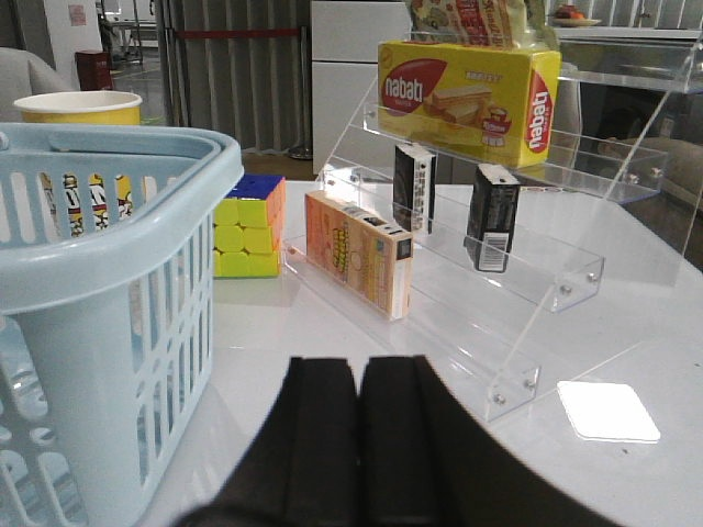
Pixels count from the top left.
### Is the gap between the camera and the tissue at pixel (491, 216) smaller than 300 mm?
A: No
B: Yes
A

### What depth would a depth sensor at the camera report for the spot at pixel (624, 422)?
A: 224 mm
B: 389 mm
B

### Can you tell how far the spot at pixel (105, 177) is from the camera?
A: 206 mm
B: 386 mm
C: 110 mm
B

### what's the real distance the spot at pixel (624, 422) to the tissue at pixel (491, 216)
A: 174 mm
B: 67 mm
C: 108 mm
A

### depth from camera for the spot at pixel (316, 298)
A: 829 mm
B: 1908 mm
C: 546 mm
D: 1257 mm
C

